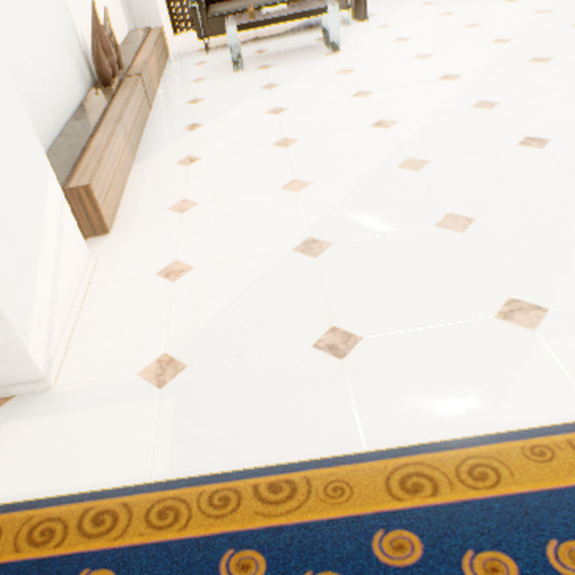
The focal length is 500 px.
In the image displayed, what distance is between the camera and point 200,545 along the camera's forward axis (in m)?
1.47

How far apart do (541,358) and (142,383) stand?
1.55m

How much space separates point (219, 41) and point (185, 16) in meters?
58.4

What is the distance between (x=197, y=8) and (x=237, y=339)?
555cm

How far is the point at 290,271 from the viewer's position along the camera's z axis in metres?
2.56

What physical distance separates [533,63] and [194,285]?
3.67m

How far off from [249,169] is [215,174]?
253mm

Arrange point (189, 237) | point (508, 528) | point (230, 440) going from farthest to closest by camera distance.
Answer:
point (189, 237) → point (230, 440) → point (508, 528)

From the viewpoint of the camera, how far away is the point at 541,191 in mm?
2854

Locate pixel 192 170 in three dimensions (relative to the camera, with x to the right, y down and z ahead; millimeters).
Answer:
(-715, -853, 3742)

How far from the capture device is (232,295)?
2.46 m

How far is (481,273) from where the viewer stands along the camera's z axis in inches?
92.9

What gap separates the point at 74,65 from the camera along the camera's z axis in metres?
4.35

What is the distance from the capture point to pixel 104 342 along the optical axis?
2.30 meters

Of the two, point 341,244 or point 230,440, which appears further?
point 341,244

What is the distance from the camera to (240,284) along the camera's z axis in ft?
8.30

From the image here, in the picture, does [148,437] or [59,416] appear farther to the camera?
[59,416]

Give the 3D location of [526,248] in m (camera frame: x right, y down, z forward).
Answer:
(1.11, -0.18, 2.47)

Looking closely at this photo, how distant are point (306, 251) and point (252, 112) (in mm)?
2359

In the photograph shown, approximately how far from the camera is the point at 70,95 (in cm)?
410

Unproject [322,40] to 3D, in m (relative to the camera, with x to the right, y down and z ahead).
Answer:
(0.38, -2.96, 6.29)

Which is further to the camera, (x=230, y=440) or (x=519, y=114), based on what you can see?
(x=519, y=114)

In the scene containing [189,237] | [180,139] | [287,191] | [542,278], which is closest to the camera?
[542,278]
